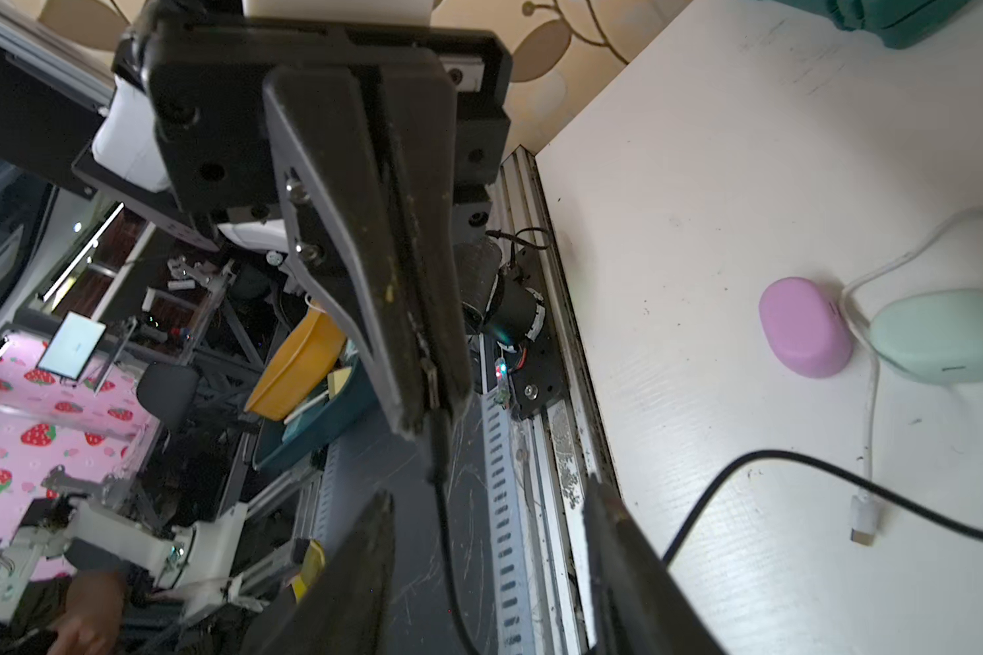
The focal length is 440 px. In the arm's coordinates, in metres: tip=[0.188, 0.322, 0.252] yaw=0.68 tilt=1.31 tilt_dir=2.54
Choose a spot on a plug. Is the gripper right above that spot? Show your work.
Plug: at (862, 503)
Spot straight below the gripper: (848, 617)
Gap right in the image ≈ 0.027 m
Gap up in the image ≈ 0.043 m
Image right, in the arm's axes = (cos(yaw), sin(yaw)) = (cos(0.68), sin(0.68)) = (0.778, 0.629)
Image up, in the arm's axes = (-sin(yaw), cos(yaw)) = (-0.629, 0.778)
Move = gap right * image right + gap up * image up = 0.027 * (0.778, 0.629) + 0.043 * (-0.629, 0.778) = (-0.006, 0.050) m
Target = tip + move = (0.188, 0.322) + (-0.006, 0.050) = (0.182, 0.372) m
Distance to move = sqrt((-0.006)^2 + 0.050^2) = 0.050 m
Lined up (within 0.02 m)? 0.050 >= 0.02, so no
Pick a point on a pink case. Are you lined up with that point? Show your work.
Pink case: at (805, 327)
Spot straight below the gripper: (848, 617)
Gap right in the image ≈ 0.044 m, after correcting for the viewing angle (in raw pixels, the point is left of the landing spot)
Gap up in the image ≈ 0.130 m
Image right, in the arm's axes = (cos(yaw), sin(yaw)) = (cos(0.68), sin(0.68)) = (0.778, 0.629)
Image up, in the arm's axes = (-sin(yaw), cos(yaw)) = (-0.629, 0.778)
Move = gap right * image right + gap up * image up = 0.044 * (0.778, 0.629) + 0.130 * (-0.629, 0.778) = (-0.048, 0.129) m
Target = tip + move = (0.188, 0.322) + (-0.048, 0.129) = (0.140, 0.451) m
Distance to move = sqrt((-0.048)^2 + 0.129^2) = 0.138 m
Lined up (within 0.02 m)? 0.138 >= 0.02, so no
